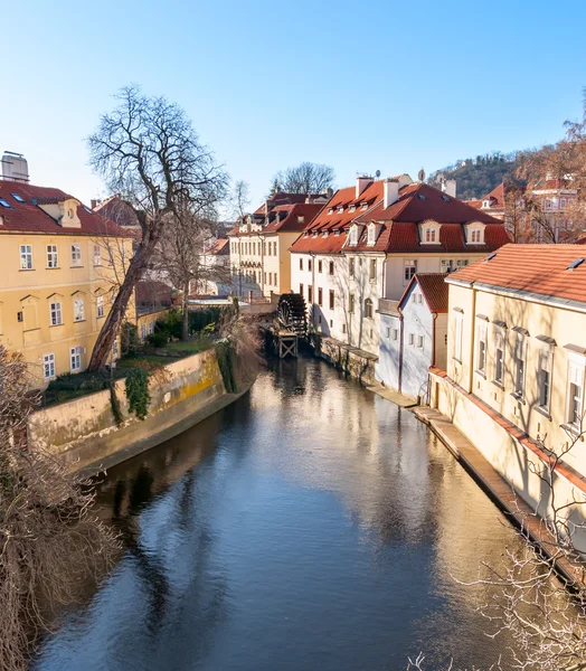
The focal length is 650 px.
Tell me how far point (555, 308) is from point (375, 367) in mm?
15954

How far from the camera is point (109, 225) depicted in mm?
25047

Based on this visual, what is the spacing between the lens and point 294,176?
7488 cm

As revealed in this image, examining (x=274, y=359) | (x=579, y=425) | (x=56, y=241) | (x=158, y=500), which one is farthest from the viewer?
(x=274, y=359)

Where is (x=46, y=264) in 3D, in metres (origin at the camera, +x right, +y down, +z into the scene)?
(-7.69, -2.21, 20.33)

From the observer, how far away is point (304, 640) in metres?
10.4

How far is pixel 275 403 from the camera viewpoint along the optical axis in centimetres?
2620

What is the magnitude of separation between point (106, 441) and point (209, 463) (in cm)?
309

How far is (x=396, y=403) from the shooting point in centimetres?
2480

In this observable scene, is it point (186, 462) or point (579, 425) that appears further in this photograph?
point (186, 462)

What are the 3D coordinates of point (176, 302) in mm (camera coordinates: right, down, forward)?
(-6479, -1829, 36156)

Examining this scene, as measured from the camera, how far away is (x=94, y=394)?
61.5 feet

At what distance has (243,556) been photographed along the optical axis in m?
13.2

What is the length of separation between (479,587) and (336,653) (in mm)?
3226

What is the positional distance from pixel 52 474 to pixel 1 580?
1.66m

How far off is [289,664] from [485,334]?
1050 cm

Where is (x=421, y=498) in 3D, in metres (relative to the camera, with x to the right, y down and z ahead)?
(3.12, 3.97, 15.90)

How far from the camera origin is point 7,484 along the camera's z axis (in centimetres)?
918

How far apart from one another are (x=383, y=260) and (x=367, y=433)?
10.4 meters

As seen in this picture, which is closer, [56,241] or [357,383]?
[56,241]

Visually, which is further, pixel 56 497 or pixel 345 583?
pixel 345 583

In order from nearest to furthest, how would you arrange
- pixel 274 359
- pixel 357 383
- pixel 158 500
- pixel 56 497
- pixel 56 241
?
1. pixel 56 497
2. pixel 158 500
3. pixel 56 241
4. pixel 357 383
5. pixel 274 359

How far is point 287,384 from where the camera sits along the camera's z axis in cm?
2984
